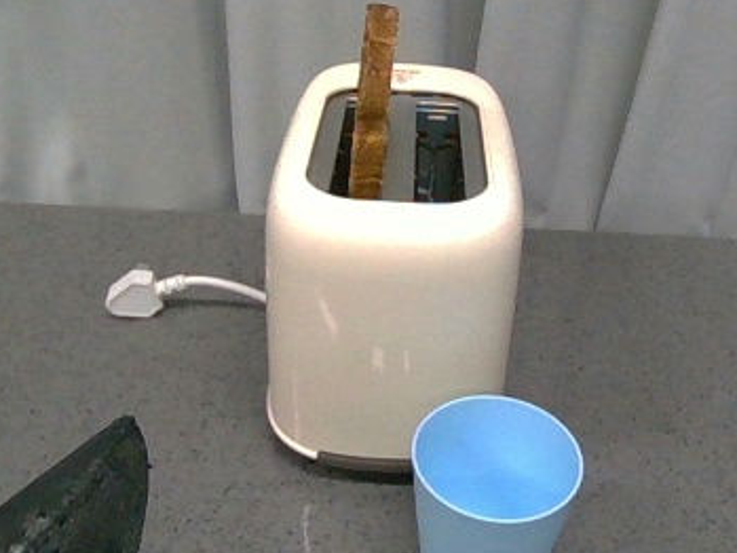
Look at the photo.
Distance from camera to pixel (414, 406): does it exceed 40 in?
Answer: no
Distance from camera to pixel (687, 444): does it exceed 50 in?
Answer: no
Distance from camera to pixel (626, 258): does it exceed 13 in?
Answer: yes
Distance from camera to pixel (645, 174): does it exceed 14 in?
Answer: yes
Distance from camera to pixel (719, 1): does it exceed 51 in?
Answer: no
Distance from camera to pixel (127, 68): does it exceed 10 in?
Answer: yes
